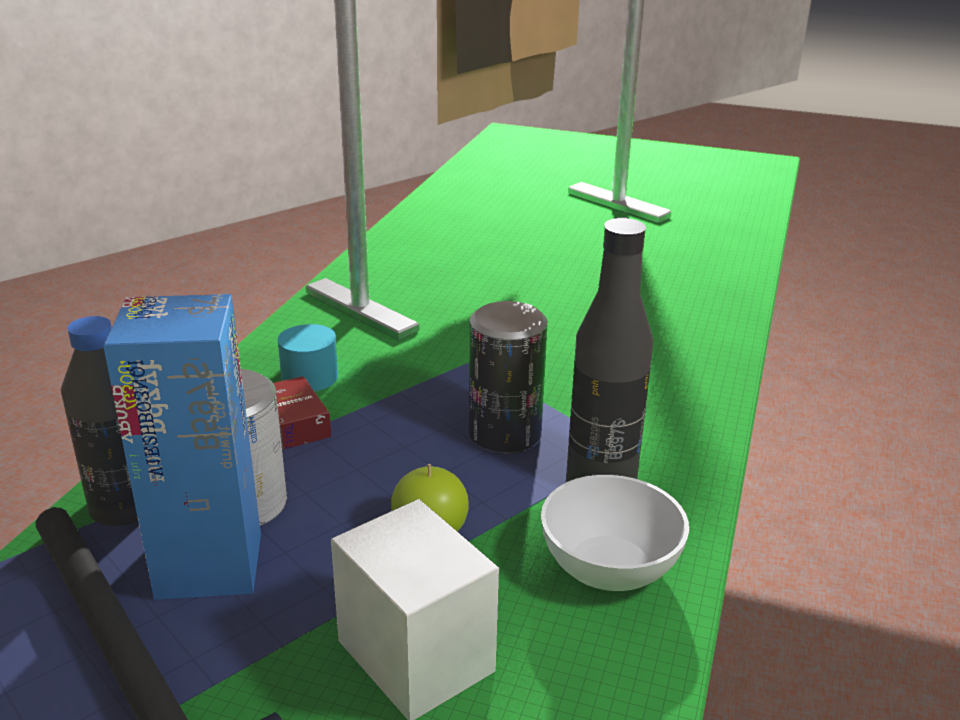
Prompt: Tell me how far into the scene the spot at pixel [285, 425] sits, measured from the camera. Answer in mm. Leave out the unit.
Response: 859

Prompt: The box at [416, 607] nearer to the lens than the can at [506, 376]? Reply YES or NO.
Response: YES.

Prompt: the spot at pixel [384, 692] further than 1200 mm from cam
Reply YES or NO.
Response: NO.

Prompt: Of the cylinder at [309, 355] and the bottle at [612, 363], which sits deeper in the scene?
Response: cylinder

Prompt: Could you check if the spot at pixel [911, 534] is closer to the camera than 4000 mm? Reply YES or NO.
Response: YES.

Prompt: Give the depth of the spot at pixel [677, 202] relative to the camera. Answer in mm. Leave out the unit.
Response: 1421

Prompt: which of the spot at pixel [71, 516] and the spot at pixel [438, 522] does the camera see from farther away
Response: spot at pixel [71, 516]

